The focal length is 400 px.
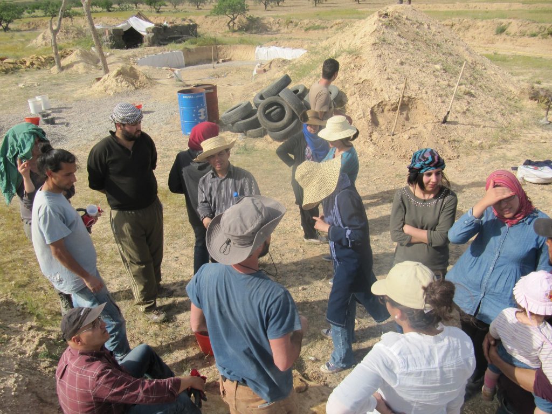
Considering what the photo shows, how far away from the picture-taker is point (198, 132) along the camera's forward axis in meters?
4.11

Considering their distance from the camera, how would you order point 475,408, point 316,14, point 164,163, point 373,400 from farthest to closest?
point 316,14 > point 164,163 > point 475,408 > point 373,400

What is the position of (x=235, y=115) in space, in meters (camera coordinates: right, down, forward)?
(-1.10, -2.47, 10.88)

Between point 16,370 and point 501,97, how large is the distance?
40.8 ft

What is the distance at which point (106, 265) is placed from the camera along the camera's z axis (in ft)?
18.4

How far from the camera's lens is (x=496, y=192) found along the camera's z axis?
110 inches

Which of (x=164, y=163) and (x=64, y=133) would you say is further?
(x=64, y=133)

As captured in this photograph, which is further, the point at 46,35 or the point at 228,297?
the point at 46,35

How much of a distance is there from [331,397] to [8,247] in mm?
5995

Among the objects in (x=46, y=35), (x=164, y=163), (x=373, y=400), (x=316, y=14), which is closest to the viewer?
(x=373, y=400)

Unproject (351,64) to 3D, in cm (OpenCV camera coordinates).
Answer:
(208, -392, 1110)

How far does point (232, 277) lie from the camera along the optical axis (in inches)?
82.3

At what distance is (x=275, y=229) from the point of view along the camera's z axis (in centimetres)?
652

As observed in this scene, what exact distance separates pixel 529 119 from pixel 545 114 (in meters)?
0.81

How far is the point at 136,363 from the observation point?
9.70 feet

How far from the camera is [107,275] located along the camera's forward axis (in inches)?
212

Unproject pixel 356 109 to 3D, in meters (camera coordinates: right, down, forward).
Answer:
(2.03, -2.47, 10.13)

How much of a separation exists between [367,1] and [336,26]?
70.8 ft

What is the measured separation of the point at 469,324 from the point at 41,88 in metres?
20.0

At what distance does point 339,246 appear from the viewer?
10.8 ft

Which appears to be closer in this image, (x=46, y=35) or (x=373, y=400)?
(x=373, y=400)

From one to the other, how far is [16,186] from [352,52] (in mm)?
9735

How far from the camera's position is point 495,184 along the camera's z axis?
2.86 metres
